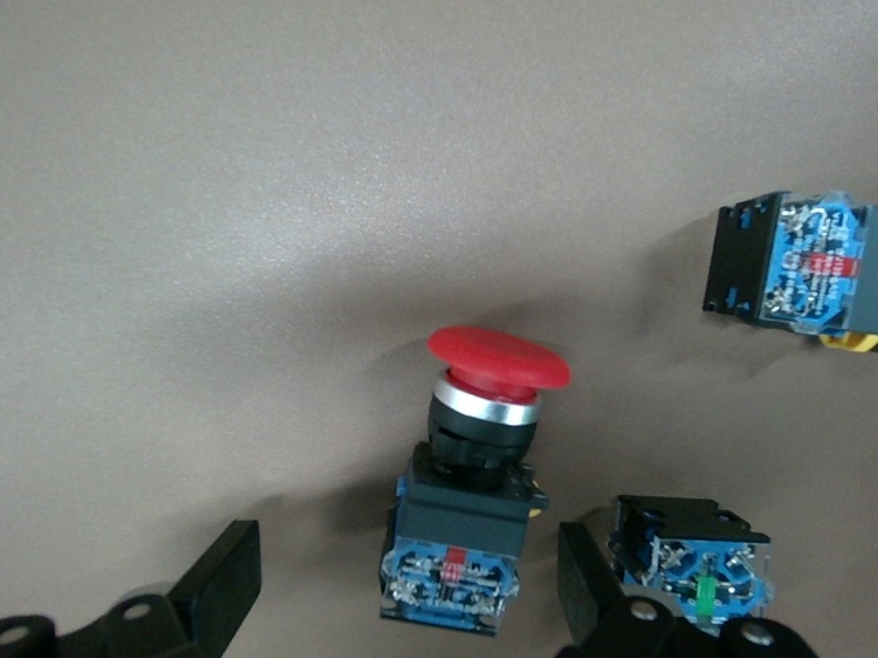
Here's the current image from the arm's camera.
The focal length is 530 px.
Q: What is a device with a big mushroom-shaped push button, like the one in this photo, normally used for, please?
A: Stopping a machine in an emergency.
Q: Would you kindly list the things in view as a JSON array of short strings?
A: ["push-button switch with a red mushroom head", "switch block with a red part", "switch block with a green part", "black gripper fingers", "grey surface"]
Q: Please give the horizontal and the vertical move that line up the jaws with the red button at (x=473, y=506). Answer in cm. Reply in plain English.
A: Needs 1.8 centimetres right and 2.0 centimetres up to point at the red button at (x=473, y=506).
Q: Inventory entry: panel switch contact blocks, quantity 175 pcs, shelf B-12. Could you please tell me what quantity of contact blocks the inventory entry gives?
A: The entry gives a quantity of 175 pcs.
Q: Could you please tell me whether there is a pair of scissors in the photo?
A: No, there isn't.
